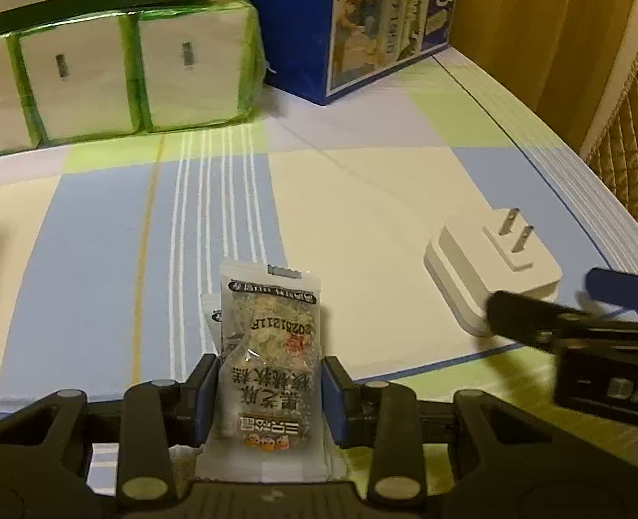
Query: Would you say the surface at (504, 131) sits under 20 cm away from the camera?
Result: No
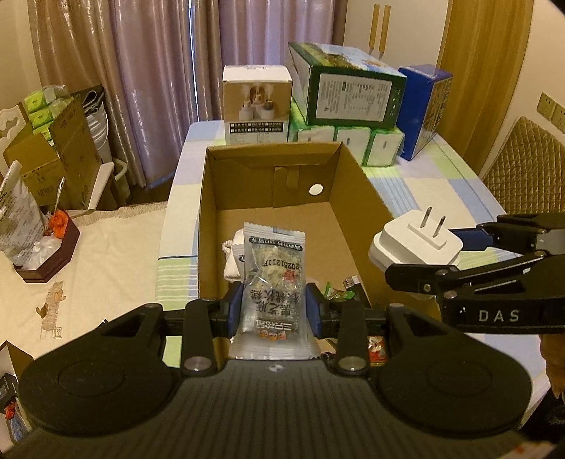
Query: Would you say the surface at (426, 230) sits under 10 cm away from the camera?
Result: No
